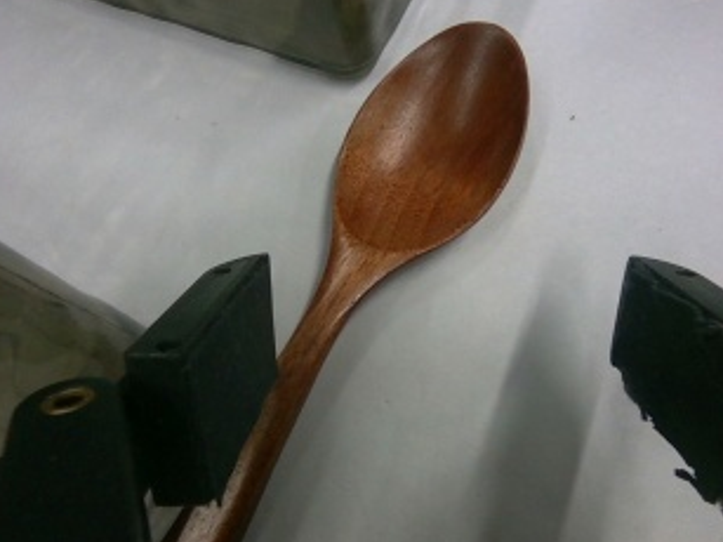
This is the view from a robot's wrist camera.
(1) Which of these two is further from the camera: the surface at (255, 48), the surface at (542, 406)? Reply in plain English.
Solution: Of the surface at (255, 48) and the surface at (542, 406), the more remote from the camera is the surface at (255, 48).
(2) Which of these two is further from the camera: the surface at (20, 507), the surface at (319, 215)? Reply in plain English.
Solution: Of the surface at (20, 507) and the surface at (319, 215), the more remote from the camera is the surface at (319, 215).
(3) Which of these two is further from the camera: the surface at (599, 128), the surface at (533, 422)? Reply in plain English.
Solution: Of the surface at (599, 128) and the surface at (533, 422), the more remote from the camera is the surface at (599, 128).
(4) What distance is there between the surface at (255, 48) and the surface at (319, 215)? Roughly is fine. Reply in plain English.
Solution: The distance of the surface at (255, 48) from the surface at (319, 215) is about 6 centimetres.
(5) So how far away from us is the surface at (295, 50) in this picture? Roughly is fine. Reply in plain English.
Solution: The depth of the surface at (295, 50) is 15 centimetres.
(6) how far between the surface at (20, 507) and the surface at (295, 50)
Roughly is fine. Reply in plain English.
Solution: Measured in 3D, the distance from the surface at (20, 507) to the surface at (295, 50) is 13 centimetres.
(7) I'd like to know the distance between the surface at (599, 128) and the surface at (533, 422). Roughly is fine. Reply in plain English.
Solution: The vector from the surface at (599, 128) to the surface at (533, 422) has a length of 8 centimetres.
